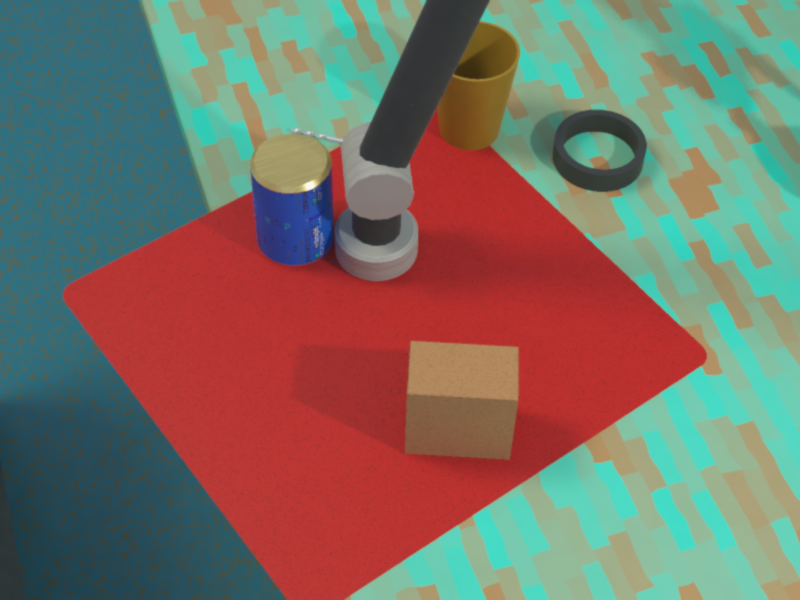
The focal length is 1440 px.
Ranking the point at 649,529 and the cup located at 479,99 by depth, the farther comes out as the cup located at 479,99.
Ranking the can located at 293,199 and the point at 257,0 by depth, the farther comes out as the point at 257,0.
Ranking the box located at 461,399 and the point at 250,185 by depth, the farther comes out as the point at 250,185.
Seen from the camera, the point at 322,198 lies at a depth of 4.3 ft.
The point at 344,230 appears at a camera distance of 4.4 ft.
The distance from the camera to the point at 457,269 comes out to 4.5 ft.
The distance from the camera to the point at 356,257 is 4.4 ft.
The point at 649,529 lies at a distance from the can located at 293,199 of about 1.4 ft.
